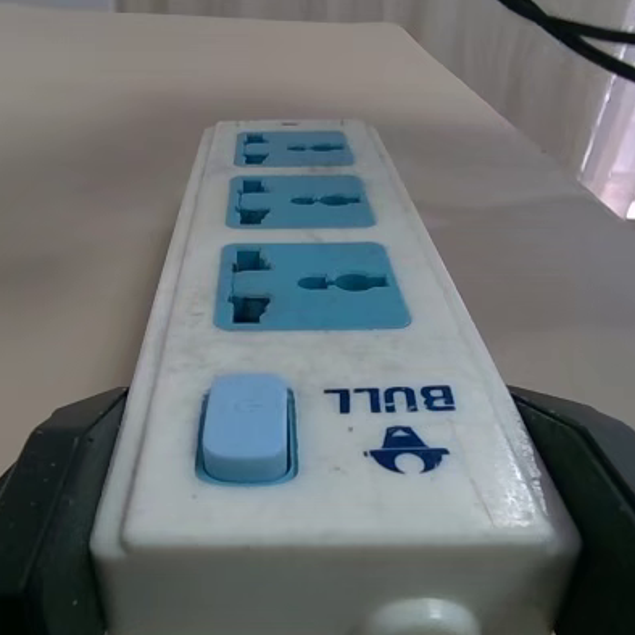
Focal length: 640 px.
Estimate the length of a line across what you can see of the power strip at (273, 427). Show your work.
Actual size ≈ 5.8 cm
Edge pixels: (112, 469), (494, 371)
Size in pixels = √((494 − 112)² + (469 − 371)²) = 394 px
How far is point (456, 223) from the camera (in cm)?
22.6
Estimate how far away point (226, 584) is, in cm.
7.5
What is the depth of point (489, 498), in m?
0.07
